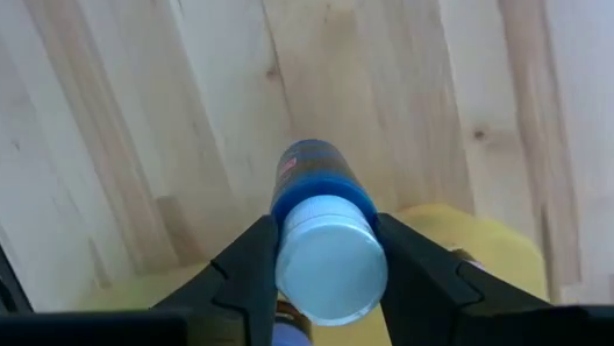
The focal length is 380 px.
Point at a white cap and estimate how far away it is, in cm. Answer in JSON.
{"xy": [330, 265], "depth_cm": 9.0}
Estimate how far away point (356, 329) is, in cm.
23.9
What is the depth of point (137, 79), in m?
0.20
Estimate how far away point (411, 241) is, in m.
0.09
